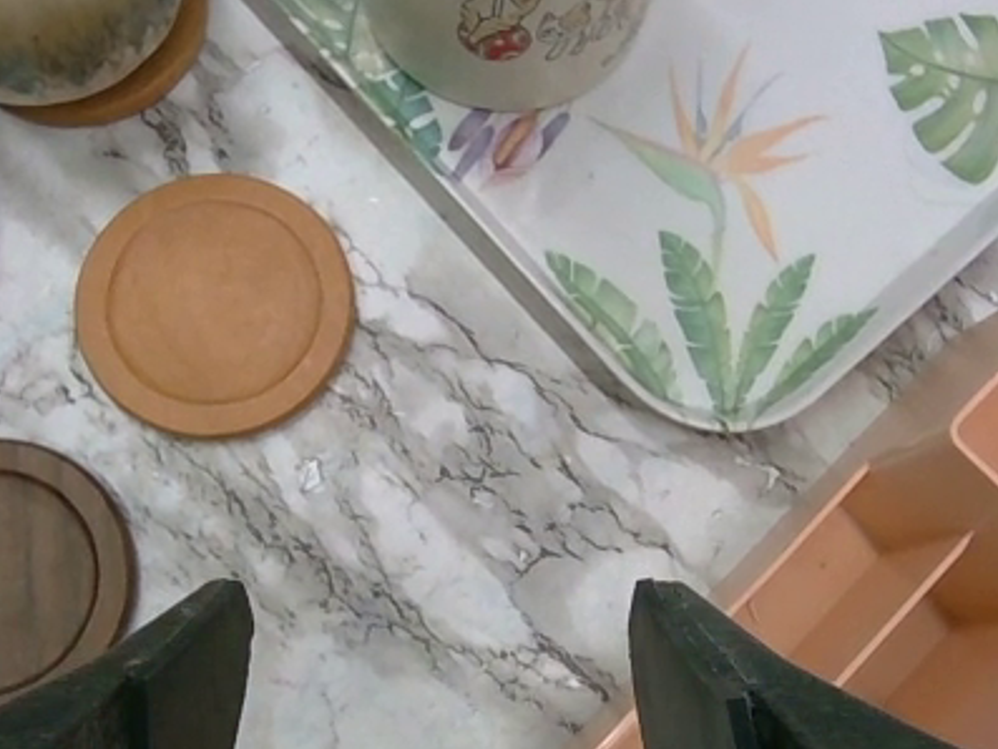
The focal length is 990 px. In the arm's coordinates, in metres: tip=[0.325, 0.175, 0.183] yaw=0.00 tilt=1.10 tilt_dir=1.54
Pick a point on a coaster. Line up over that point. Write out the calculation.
Coaster: pixel (214, 285)
Spot straight below the gripper: (419, 648)
Offset right in the picture ≈ -0.067 m
Offset up in the picture ≈ 0.116 m
Picture right, in the arm's axes = (cos(yaw), sin(yaw)) = (cos(0.00), sin(0.00)) = (1.000, 0.000)
Picture up, in the arm's axes = (-sin(yaw), cos(yaw)) = (0.000, 1.000)
Move = offset right × picture right + offset up × picture up = -0.067 × (1.000, 0.000) + 0.116 × (0.000, 1.000) = (-0.067, 0.116) m
Goal = tip + move = (0.325, 0.175) + (-0.067, 0.116) = (0.258, 0.291) m
Length of the move = √((-0.067)² + 0.116²) = 0.134 m
Lined up to begin with (within 0.02 m)? 0.134 ≥ 0.02, so no
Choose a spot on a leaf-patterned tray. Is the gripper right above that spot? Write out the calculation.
Leaf-patterned tray: pixel (878, 56)
Spot straight below the gripper: (419, 648)
Offset right in the picture ≈ 0.164 m
Offset up in the picture ≈ 0.210 m
Picture right, in the arm's axes = (cos(yaw), sin(yaw)) = (cos(0.00), sin(0.00)) = (1.000, 0.000)
Picture up, in the arm's axes = (-sin(yaw), cos(yaw)) = (0.000, 1.000)
Move = offset right × picture right + offset up × picture up = 0.164 × (1.000, 0.000) + 0.210 × (0.000, 1.000) = (0.164, 0.210) m
Goal = tip + move = (0.325, 0.175) + (0.164, 0.210) = (0.489, 0.385) m
Length of the move = √(0.164² + 0.210²) = 0.266 m
Lined up (within 0.02 m)? 0.266 ≥ 0.02, so no
